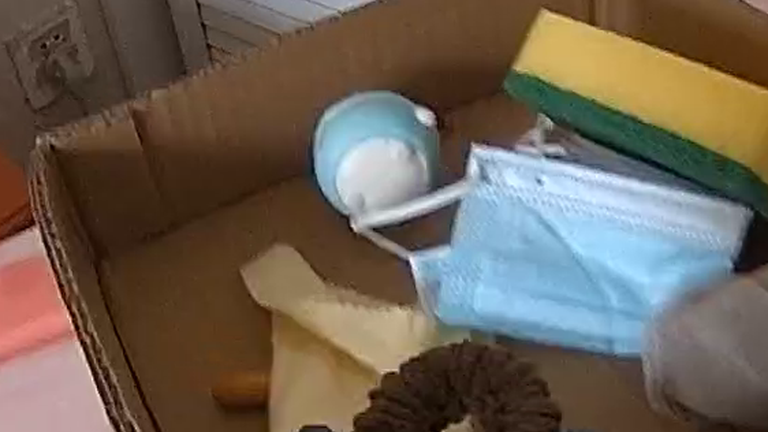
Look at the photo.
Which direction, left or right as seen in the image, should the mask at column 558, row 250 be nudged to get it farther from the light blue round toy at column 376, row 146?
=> right
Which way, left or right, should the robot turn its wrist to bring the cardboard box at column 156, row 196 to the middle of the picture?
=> left
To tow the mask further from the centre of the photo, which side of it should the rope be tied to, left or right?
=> right
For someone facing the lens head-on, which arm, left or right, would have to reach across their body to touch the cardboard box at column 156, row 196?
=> left
